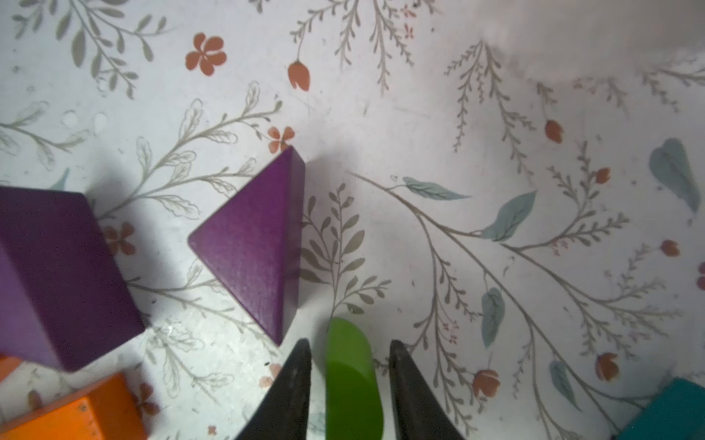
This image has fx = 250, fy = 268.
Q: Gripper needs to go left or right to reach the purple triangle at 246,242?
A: Left.
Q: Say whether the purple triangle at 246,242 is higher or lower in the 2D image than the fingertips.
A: Higher.
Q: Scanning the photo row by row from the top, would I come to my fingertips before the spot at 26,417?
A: Yes.
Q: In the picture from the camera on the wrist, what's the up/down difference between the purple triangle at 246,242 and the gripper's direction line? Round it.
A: 0.05 m up.
